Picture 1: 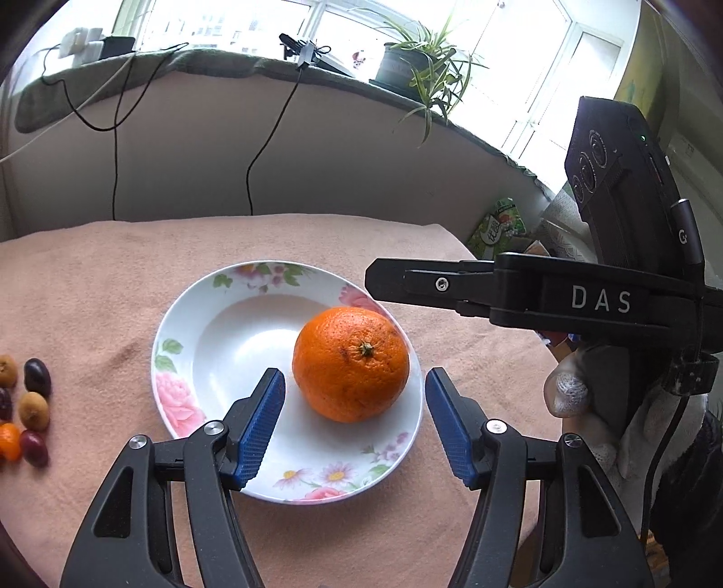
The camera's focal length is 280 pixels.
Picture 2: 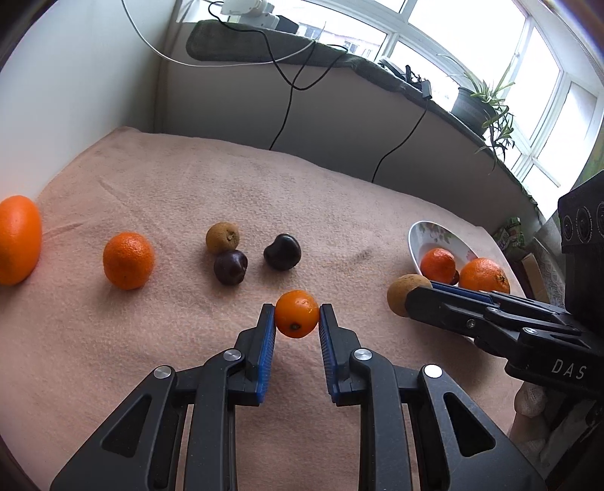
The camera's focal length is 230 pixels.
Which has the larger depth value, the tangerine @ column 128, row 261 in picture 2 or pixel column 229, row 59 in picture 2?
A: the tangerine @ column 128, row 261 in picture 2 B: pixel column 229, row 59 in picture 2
B
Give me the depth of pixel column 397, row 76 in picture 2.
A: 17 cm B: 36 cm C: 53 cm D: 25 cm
C
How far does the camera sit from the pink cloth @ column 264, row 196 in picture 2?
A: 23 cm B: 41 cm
A
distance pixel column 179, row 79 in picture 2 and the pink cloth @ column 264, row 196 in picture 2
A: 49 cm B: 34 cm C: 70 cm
B
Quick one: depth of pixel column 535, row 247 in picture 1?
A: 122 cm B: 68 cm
B
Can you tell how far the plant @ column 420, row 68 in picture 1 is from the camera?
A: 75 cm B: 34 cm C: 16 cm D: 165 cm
B
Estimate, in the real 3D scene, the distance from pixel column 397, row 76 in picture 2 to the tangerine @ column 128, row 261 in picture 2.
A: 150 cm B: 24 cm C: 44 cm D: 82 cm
D
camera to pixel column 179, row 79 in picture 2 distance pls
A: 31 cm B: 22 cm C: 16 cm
A
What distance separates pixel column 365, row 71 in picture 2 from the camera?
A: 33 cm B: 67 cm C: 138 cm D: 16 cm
A
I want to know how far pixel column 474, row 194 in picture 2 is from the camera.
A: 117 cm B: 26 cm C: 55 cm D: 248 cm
C
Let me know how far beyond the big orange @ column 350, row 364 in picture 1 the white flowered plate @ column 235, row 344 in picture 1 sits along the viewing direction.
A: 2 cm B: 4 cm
B
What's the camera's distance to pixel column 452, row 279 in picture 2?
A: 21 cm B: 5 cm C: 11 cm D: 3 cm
A
